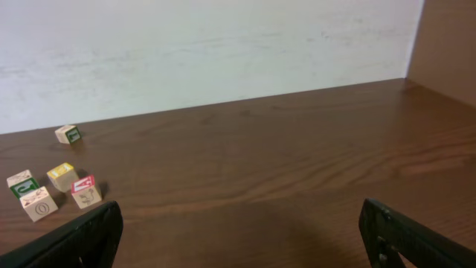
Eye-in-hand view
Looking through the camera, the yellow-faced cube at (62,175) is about 36.4 centimetres away.
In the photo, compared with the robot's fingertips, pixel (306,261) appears lower.
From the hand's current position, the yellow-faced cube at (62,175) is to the left.
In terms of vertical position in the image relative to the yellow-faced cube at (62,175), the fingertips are further down.
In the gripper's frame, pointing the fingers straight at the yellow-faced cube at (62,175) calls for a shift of 26.6 centimetres to the left and 13.8 centimetres down.
